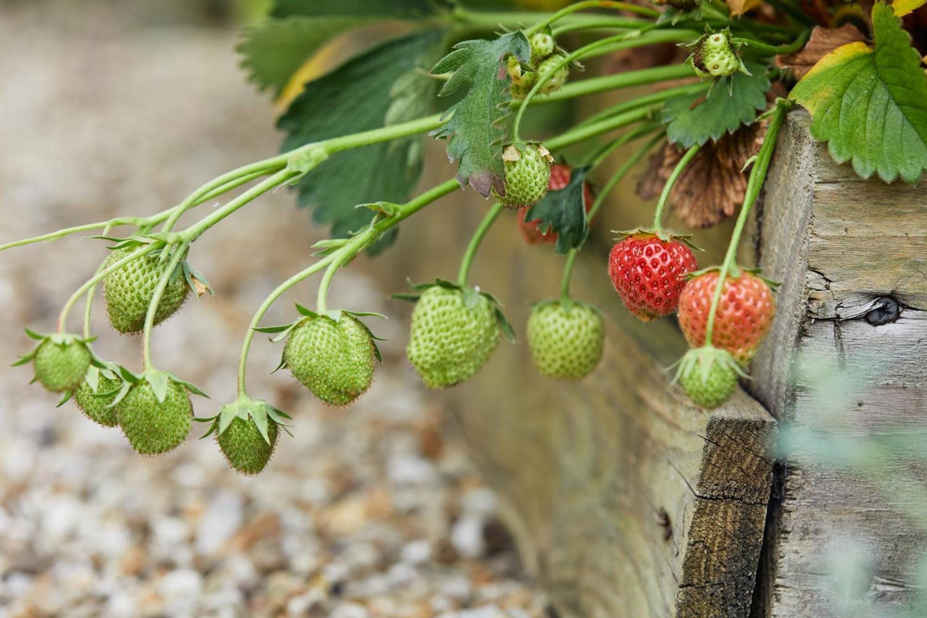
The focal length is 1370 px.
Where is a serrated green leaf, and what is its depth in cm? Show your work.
Pixel: (358, 113)
Edges: (332, 234), (395, 39)
Size in the image = √((395 − 332)² + (234 − 39)²) = 205 px
Physical size ≈ 7.3 cm
Depth = focal length × physical size ÷ size in the image = 1370 × 7.3 ÷ 205 = 48.8 cm
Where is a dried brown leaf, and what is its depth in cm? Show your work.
Pixel: (704, 177)
Edges: (644, 199), (765, 134)
Size in the image = √((765 − 644)² + (199 − 134)²) = 137 px
Physical size ≈ 4.3 cm
Depth = focal length × physical size ÷ size in the image = 1370 × 4.3 ÷ 137 = 43.0 cm
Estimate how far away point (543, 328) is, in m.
0.452
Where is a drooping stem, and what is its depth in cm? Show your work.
Pixel: (745, 209)
Edges: (704, 342), (782, 99)
Size in the image = √((782 − 704)² + (342 − 99)²) = 255 px
Physical size ≈ 7.2 cm
Depth = focal length × physical size ÷ size in the image = 1370 × 7.2 ÷ 255 = 38.7 cm
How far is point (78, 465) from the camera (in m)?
0.666
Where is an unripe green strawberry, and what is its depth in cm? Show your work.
Pixel: (451, 335)
Edges: (431, 387), (471, 289)
Size in the image = √((471 − 431)² + (387 − 289)²) = 106 px
Physical size ≈ 3.3 cm
Depth = focal length × physical size ÷ size in the image = 1370 × 3.3 ÷ 106 = 42.7 cm
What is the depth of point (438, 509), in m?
0.648
